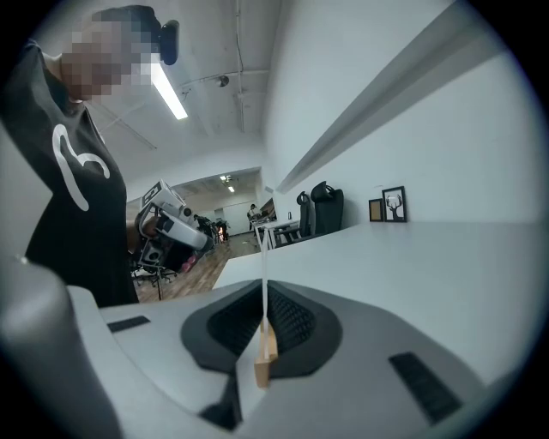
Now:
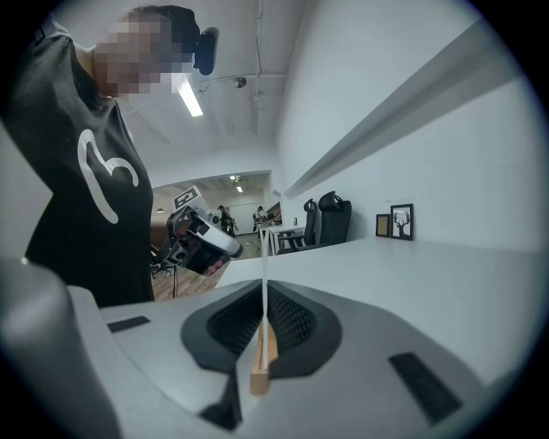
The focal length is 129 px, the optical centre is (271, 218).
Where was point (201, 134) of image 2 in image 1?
[187, 136]
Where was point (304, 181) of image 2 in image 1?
[295, 174]
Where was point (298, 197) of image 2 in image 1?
[291, 191]
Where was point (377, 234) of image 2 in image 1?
[371, 219]
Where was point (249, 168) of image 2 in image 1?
[238, 167]
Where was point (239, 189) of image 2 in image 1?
[231, 189]
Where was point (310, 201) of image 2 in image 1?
[303, 194]
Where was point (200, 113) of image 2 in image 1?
[185, 115]
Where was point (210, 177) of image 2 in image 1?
[200, 180]
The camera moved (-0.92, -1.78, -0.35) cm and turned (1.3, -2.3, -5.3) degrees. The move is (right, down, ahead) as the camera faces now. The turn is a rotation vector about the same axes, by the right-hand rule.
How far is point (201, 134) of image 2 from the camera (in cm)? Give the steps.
In image 1: (187, 136)
Lens distortion: too large to triangulate
Estimated depth ≈ 256.7 cm
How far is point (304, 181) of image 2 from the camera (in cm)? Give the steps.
In image 1: (295, 174)
Lens distortion: small
With the camera's turn undone = (295, 174) rotated by (-1.3, 2.3, 5.3) degrees = (304, 180)
Parallax in y = 180 - 181 = -1 px, too small to triangulate
Estimated depth ≈ 183.7 cm
